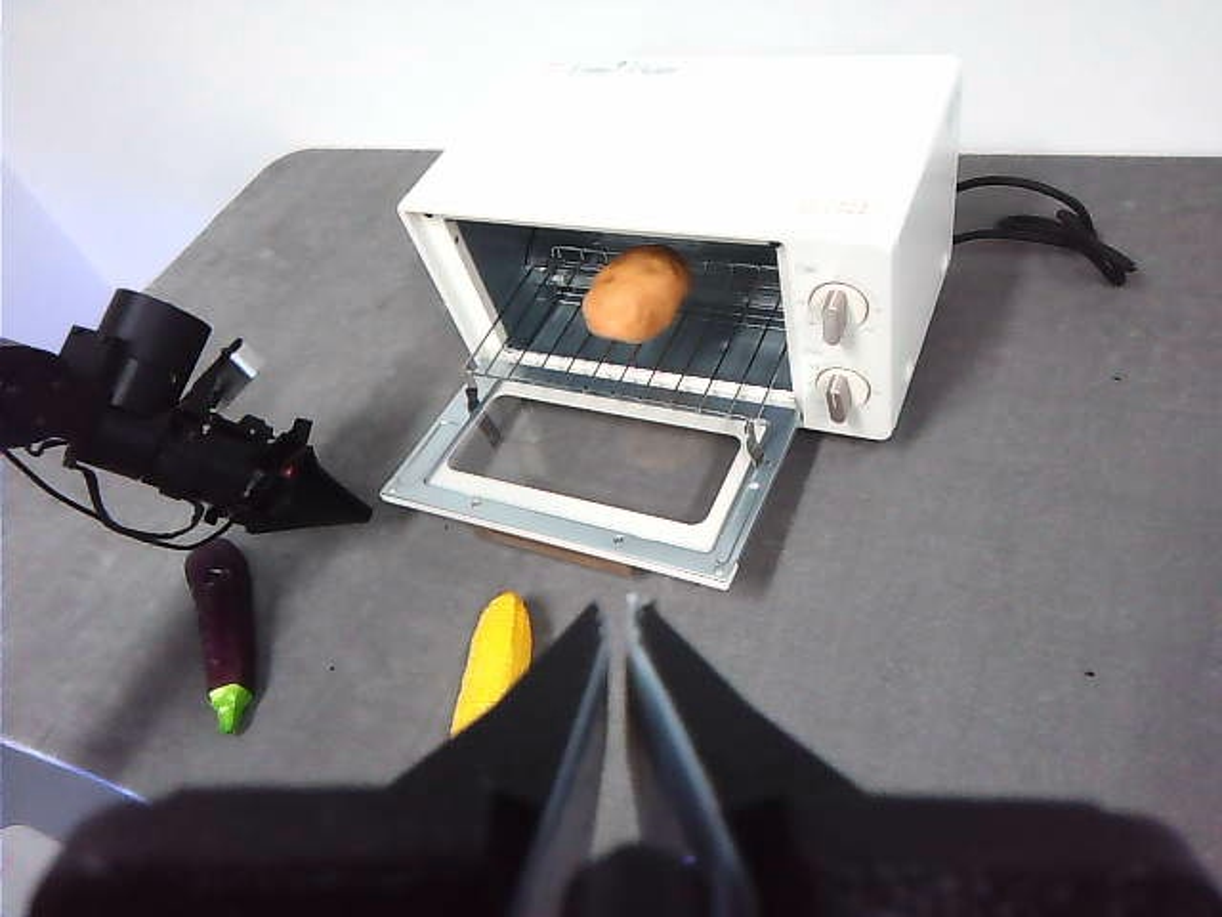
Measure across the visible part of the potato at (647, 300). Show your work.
Real size ≈ 6.6 cm
Endpoints: (597, 275), (677, 315)
Size in pixels = √((677 − 597)² + (315 − 275)²) = 89 px
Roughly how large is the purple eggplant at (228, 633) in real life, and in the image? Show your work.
Real size ≈ 14.8 cm
Endpoints: (212, 542), (244, 723)
Size in pixels = √((244 − 212)² + (723 − 542)²) = 184 px
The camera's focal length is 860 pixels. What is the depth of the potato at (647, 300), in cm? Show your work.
Distance from the camera = focal length × real size / size in pixels = 860 × 6.6 / 89 = 63.8 cm
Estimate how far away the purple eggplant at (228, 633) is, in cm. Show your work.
Distance from the camera = focal length × real size / size in pixels = 860 × 14.8 / 184 = 69.2 cm
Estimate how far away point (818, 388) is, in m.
0.606
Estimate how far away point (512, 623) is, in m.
0.589
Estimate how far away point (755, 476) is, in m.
0.608
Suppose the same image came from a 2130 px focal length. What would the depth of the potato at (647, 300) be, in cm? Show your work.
Distance from the camera = focal length × real size / size in pixels = 2130 × 6.6 / 89 = 158.0 cm
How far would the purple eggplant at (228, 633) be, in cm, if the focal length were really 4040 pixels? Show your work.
Distance from the camera = focal length × real size / size in pixels = 4040 × 14.8 / 184 = 325.0 cm
